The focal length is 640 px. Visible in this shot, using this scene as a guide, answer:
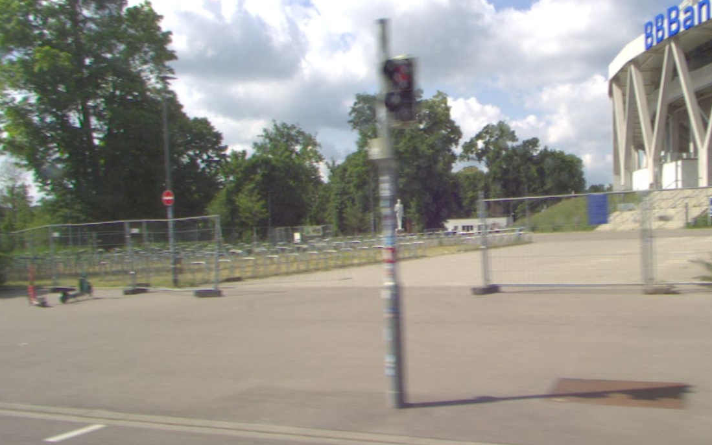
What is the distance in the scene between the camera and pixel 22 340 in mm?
11766

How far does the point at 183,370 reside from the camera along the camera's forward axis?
8378mm

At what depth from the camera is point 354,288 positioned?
17.2m

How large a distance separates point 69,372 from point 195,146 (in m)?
73.1

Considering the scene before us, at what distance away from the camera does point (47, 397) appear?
24.4 ft

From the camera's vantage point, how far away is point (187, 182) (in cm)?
7789

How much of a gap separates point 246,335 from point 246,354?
1614mm

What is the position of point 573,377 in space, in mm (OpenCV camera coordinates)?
(2321, 1592, 6467)

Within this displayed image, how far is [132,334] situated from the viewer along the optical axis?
11.7 metres

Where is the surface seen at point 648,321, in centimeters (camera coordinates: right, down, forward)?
(451, 146, 924)

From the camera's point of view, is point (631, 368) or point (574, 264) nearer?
point (631, 368)

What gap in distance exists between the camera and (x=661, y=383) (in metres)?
6.00

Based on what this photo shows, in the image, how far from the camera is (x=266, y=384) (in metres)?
7.29

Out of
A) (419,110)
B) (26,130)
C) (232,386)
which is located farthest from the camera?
(26,130)

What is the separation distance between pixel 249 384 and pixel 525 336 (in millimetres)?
3949

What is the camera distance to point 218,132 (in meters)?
81.4

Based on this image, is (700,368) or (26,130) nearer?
(700,368)

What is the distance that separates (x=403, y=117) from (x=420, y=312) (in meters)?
6.64

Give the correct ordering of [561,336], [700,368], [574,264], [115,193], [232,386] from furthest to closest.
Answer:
[115,193]
[574,264]
[561,336]
[232,386]
[700,368]

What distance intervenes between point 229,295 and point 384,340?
28.2 feet

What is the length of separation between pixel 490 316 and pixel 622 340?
301cm

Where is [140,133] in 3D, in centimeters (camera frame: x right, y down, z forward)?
(-1455, -575, 4688)
